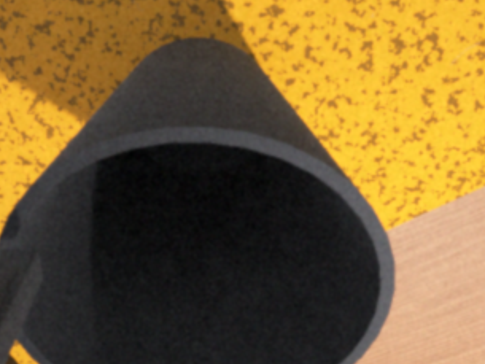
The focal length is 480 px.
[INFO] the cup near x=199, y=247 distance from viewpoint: 6.6 in
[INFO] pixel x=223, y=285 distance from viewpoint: 6.2 in
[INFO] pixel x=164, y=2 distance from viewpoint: 6.4 in
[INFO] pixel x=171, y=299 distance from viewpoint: 6.0 in
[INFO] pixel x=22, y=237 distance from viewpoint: 3.9 in
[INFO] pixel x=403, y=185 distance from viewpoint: 8.4 in
